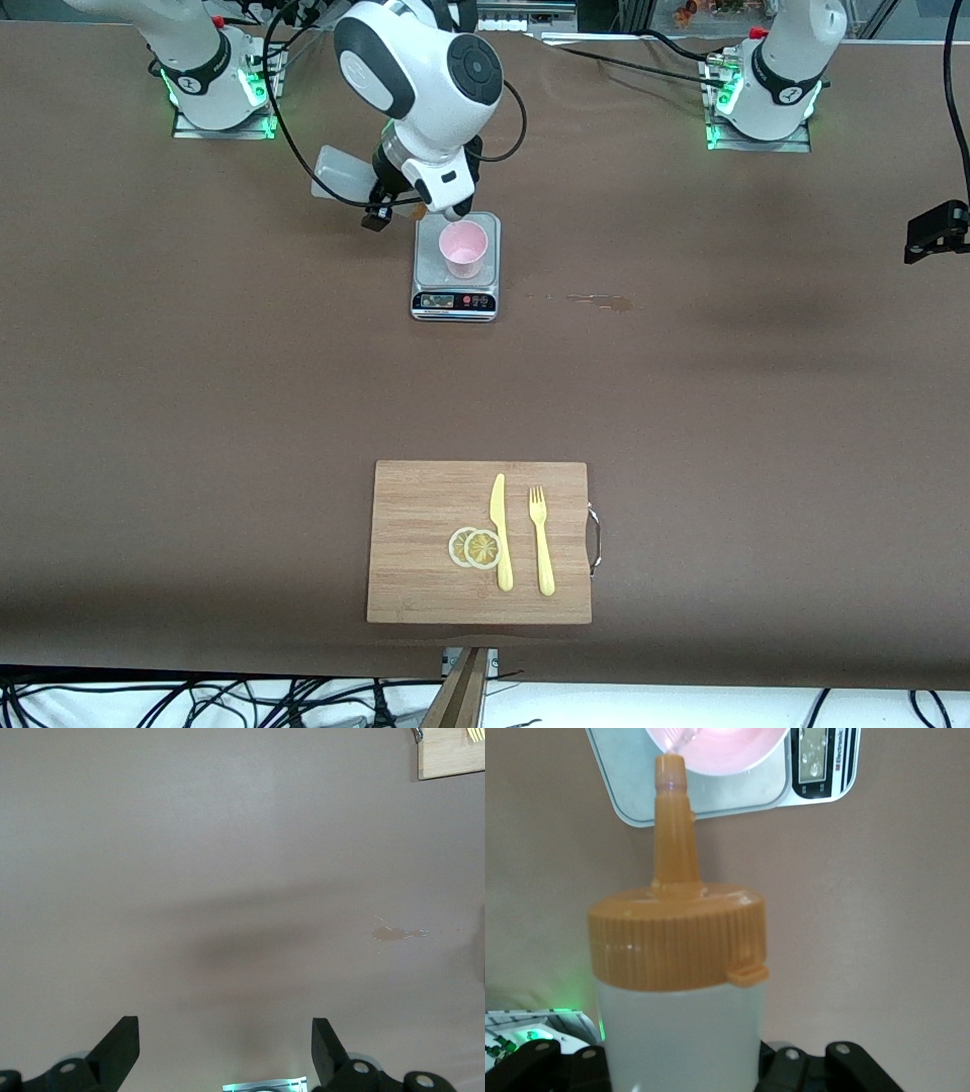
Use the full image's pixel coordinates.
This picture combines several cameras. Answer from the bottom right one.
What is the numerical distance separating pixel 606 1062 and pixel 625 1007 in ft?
0.108

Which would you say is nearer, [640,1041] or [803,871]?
[640,1041]

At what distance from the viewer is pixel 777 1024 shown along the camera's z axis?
19.04 inches

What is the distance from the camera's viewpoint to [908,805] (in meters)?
0.282

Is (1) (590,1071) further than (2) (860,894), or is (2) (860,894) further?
(2) (860,894)

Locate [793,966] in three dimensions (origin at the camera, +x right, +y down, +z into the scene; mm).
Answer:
(85, 73, 408)

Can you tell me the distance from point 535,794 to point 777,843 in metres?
0.233

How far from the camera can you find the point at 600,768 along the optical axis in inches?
9.39

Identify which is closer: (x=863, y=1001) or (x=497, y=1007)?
(x=863, y=1001)

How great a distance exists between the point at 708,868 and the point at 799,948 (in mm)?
152

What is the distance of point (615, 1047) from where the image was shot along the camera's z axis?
107 mm

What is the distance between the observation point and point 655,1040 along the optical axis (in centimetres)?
10.3

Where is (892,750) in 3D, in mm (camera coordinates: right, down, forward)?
(134, -130, 256)

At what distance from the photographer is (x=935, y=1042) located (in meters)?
0.491

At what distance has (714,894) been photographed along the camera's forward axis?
1.032ft

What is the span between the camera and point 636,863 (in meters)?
0.331

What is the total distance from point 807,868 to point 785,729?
18.3 centimetres

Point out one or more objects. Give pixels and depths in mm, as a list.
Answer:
- whitish bottle (677, 1037): 105 mm
